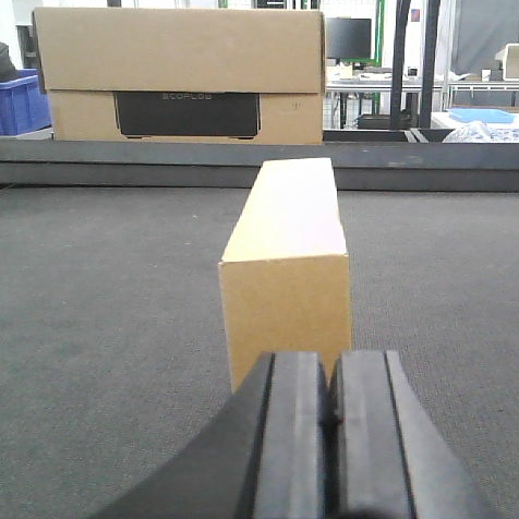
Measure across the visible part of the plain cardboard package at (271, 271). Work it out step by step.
True span ≈ 5.2 cm
Edges: (219, 278), (348, 263)
Apparent span = √((348 - 219)² + (278 - 263)²) = 130 px
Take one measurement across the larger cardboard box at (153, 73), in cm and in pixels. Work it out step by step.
True span ≈ 46.4 cm
Edges: (40, 72), (324, 77)
Apparent span = √((324 - 40)² + (77 - 72)²) = 284 px
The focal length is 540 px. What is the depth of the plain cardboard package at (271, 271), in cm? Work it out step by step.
Distance = focal length × true span / apparent span = 540 × 5.2 / 130 = 21.6 cm
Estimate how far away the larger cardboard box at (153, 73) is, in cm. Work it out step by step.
Distance = focal length × true span / apparent span = 540 × 46.4 / 284 = 88.2 cm
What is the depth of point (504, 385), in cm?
39.5
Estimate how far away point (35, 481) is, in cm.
30.6
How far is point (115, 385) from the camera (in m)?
0.392
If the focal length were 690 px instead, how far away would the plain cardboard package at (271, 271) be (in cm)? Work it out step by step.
Distance = focal length × true span / apparent span = 690 × 5.2 / 130 = 27.6 cm
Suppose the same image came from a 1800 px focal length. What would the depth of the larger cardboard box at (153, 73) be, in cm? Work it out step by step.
Distance = focal length × true span / apparent span = 1800 × 46.4 / 284 = 294.1 cm
